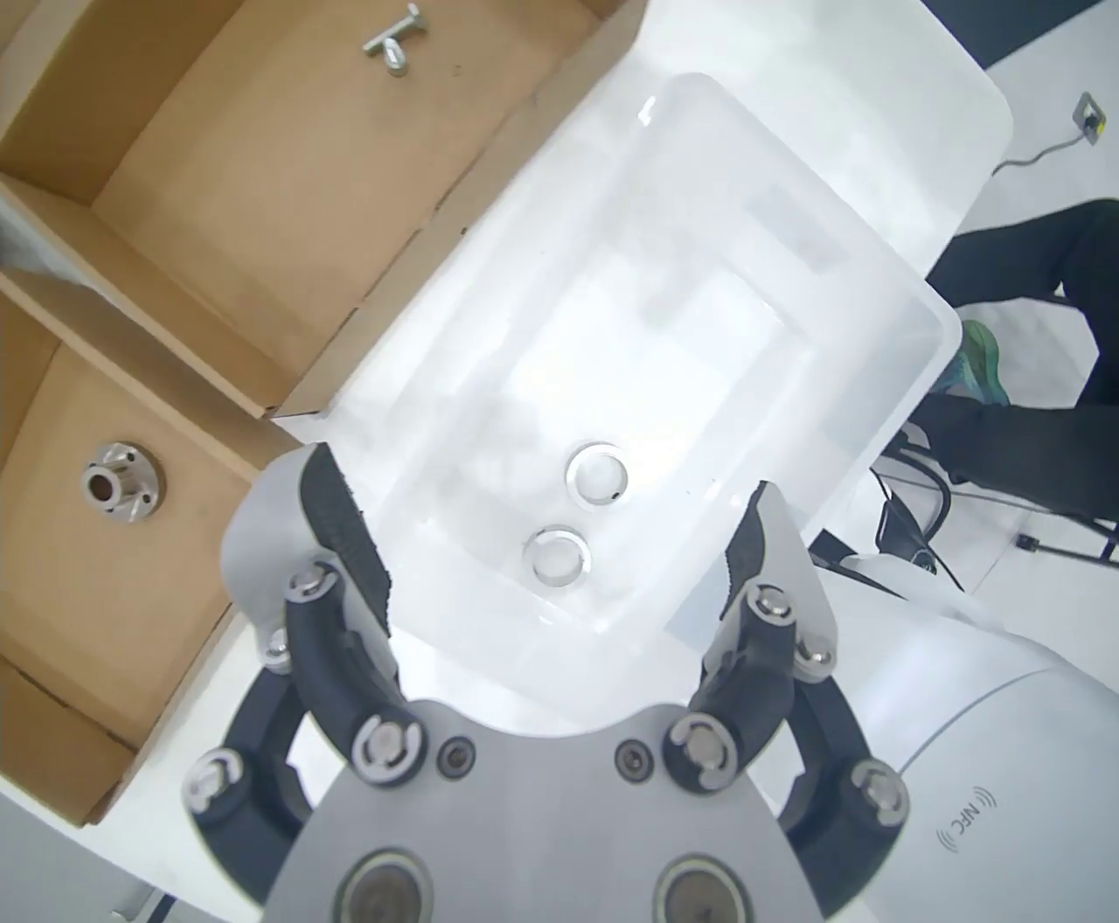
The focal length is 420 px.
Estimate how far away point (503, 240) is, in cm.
26.9
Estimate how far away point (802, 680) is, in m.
0.080
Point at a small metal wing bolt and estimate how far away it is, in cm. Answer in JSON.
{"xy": [393, 44], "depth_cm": 22.9}
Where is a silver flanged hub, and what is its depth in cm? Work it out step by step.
Position in the image: (109, 482)
Opposite edges: (98, 455), (155, 512)
Apparent span = √((155 - 98)² + (512 - 455)²) = 81 px
Physical span ≈ 5.4 cm
Depth = focal length · physical span / apparent span = 420 · 5.4 / 81 = 28.0 cm
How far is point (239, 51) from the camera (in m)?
0.233
